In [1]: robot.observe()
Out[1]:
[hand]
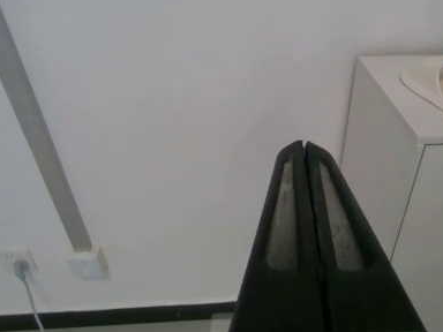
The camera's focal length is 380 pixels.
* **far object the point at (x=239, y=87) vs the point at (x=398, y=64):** point at (x=239, y=87)
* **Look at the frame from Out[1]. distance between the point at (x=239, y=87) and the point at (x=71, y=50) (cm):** 26.0
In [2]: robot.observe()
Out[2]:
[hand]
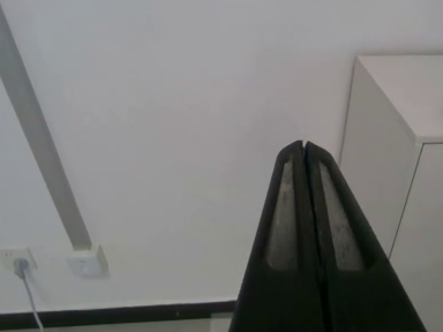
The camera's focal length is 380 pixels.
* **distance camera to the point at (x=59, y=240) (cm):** 85.6
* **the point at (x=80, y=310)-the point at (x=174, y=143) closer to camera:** point at (x=174, y=143)
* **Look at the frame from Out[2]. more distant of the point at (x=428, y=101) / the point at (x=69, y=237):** point at (x=69, y=237)
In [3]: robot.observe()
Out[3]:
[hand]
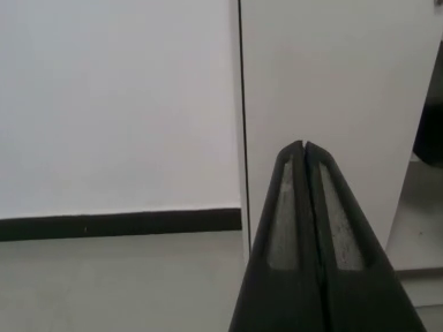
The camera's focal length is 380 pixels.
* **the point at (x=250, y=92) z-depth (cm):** 43.6
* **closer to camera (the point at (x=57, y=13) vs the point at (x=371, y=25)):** point at (x=371, y=25)
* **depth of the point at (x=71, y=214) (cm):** 90.8
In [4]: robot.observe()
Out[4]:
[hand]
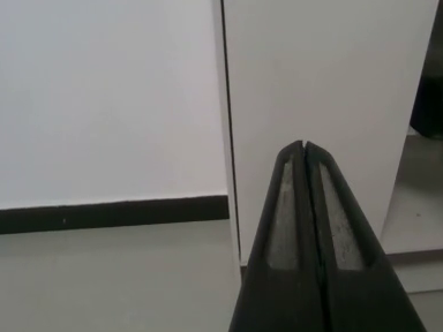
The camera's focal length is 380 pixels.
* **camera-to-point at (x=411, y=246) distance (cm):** 62.1
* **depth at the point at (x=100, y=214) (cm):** 85.9
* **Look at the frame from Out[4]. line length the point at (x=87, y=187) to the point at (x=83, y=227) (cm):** 10.5
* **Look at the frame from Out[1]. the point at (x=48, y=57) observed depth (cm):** 61.7
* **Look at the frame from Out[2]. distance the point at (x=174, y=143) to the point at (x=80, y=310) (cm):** 57.0
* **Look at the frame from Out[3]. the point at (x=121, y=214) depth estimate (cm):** 89.6
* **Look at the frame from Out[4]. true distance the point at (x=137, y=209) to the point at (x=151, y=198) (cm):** 4.0
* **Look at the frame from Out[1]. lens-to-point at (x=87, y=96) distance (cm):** 65.2
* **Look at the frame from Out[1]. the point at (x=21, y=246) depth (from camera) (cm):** 86.8
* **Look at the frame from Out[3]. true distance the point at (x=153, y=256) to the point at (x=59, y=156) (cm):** 29.1
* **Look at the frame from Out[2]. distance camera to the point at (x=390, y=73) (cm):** 51.9
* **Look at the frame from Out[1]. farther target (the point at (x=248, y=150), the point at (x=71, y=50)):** point at (x=248, y=150)
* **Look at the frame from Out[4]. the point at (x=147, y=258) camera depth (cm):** 81.4
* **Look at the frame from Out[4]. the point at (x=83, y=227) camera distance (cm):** 88.0
